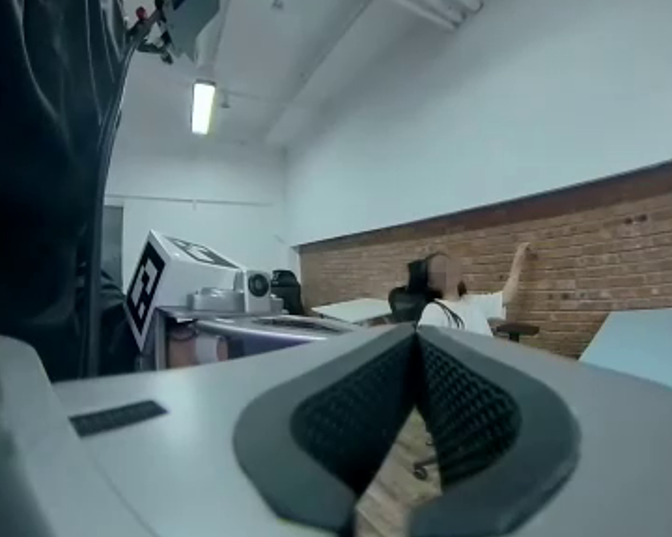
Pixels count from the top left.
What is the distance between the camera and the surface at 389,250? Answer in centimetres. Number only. 254.6
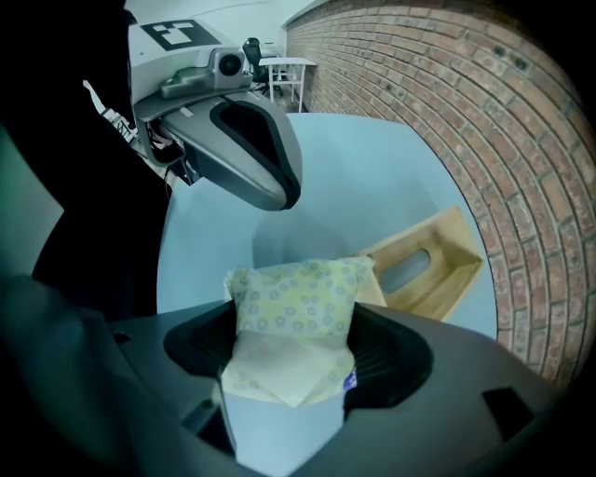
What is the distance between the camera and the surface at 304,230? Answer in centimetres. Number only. 21.8
